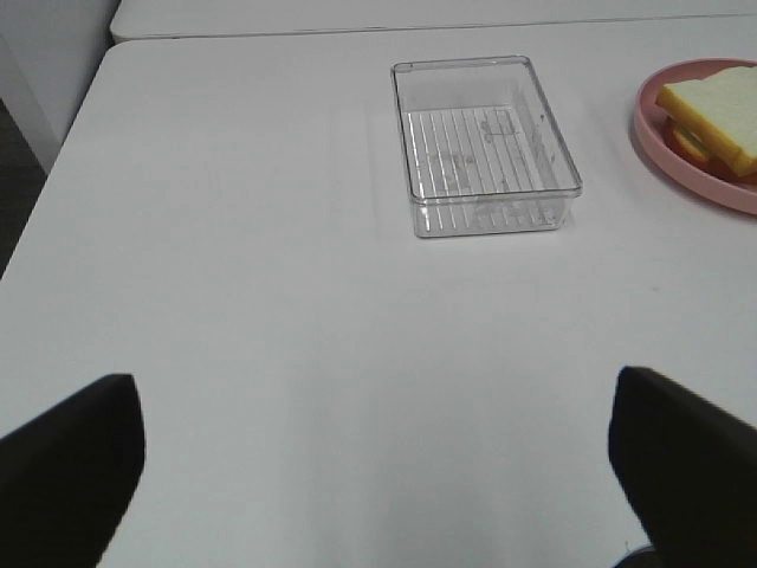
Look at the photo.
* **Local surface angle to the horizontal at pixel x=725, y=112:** 5°
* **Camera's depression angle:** 52°
